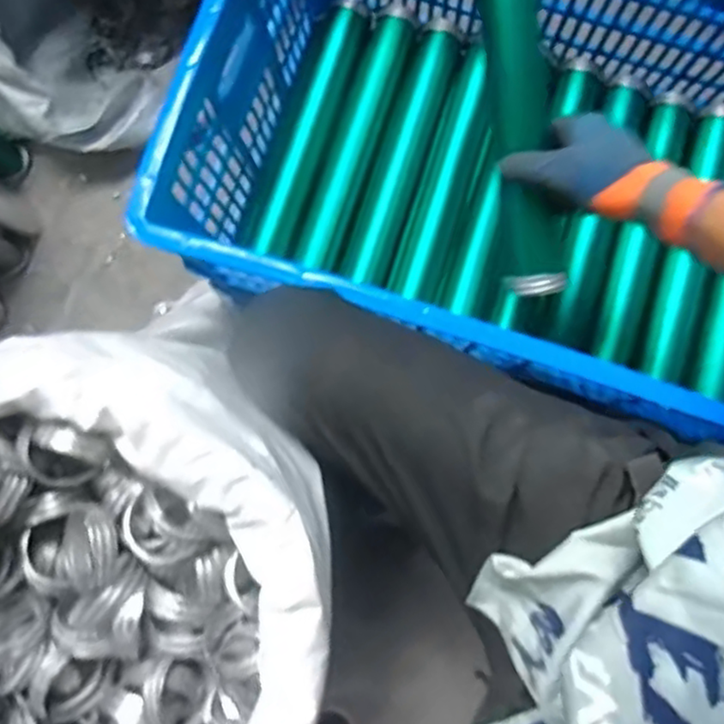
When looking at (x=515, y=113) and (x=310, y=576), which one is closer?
(x=310, y=576)

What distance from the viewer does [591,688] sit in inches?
14.45

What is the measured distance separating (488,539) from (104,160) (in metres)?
0.78

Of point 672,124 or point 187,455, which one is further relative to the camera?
point 672,124

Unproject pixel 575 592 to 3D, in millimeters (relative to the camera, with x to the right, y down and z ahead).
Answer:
(148, 155, 472)

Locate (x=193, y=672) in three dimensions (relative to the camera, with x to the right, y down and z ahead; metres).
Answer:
(-0.115, 0.213, 0.502)

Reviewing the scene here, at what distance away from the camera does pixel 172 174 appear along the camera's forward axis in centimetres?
62.7

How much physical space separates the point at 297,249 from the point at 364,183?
4.43 inches

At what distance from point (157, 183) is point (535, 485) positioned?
41.2 cm

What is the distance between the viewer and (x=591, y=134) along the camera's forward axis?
52.2 centimetres

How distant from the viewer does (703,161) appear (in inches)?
28.87

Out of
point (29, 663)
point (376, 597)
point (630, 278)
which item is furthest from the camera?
point (376, 597)

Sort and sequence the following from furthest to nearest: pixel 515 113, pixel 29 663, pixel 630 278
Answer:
pixel 630 278
pixel 515 113
pixel 29 663

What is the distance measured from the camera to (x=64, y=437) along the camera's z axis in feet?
1.41

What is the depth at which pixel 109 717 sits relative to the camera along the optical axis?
492 millimetres

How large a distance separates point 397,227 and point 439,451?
0.34 metres

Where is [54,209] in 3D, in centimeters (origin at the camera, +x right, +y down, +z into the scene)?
(-44.1, -22.7, 98.7)

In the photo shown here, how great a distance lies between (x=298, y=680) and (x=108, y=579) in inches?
5.76

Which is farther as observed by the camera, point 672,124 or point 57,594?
point 672,124

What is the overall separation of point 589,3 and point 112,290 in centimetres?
72.7

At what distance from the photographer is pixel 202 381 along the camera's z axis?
20.13 inches

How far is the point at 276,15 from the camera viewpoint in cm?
73.1

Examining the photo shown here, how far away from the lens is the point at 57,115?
0.89 meters
